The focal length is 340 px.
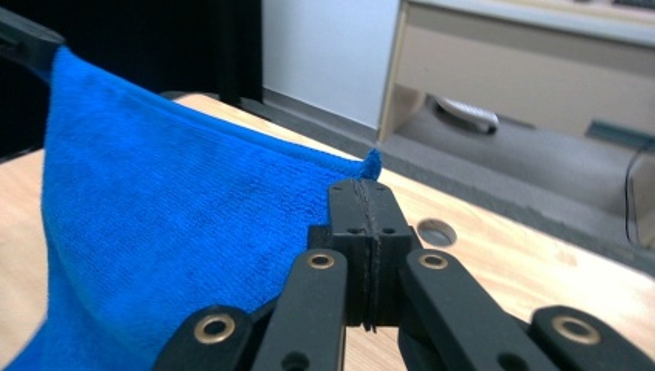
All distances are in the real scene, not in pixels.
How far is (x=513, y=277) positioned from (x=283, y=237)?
1.111 feet

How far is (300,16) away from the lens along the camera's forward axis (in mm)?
1573

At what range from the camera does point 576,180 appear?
156.1cm

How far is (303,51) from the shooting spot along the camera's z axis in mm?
1670

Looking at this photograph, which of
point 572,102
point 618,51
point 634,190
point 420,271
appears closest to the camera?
point 420,271

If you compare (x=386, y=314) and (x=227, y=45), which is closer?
(x=386, y=314)

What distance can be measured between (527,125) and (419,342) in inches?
88.46

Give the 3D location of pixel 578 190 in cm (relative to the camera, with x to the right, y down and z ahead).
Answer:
(112.6, 2.6, 149.0)

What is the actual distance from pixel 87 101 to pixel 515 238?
0.46 m

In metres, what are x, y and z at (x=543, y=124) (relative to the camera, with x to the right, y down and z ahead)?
(0.826, -0.232, 1.275)

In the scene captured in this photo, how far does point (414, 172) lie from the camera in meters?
1.52

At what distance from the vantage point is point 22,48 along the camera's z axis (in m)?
0.22

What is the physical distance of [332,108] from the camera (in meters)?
1.76

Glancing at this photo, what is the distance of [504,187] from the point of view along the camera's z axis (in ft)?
4.84

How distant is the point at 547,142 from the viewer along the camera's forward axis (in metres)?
1.82

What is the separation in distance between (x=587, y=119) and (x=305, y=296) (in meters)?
1.48

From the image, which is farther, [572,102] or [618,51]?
[572,102]
